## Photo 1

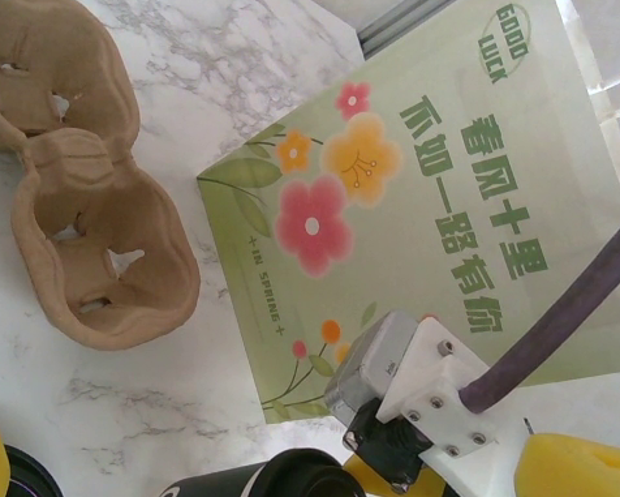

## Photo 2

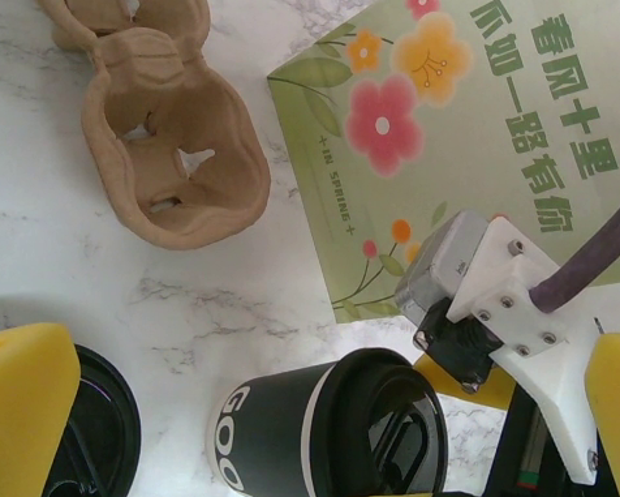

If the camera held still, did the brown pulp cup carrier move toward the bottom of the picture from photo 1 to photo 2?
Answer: no
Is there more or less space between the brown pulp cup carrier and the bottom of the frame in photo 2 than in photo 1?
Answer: more
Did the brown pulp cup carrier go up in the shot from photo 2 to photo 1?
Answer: no
